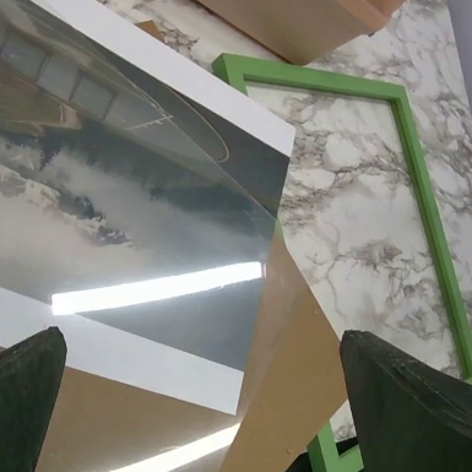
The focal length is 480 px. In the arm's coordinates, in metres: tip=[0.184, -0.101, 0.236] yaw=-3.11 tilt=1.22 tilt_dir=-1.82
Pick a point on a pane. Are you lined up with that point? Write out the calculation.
Pane: at (20, 54)
Where the gripper would land if lowered vertically: (19, 377)
Error right in the image: about -0.024 m
Error up in the image: about 0.240 m
Image right, in the arm's axes = (cos(yaw), sin(yaw)) = (cos(-3.11), sin(-3.11)) = (-1.000, -0.032)
Image up, in the arm's axes = (-sin(yaw), cos(yaw)) = (0.032, -1.000)
Move = error right * image right + error up * image up = -0.024 * (-1.000, -0.032) + 0.240 * (0.032, -1.000) = (0.032, -0.239) m
Target = tip + move = (0.184, -0.101) + (0.032, -0.239) = (0.216, -0.340) m
Length of the move = sqrt(0.032^2 + (-0.239)^2) = 0.241 m
Lined up (within 0.02 m)? 0.241 >= 0.02, so no
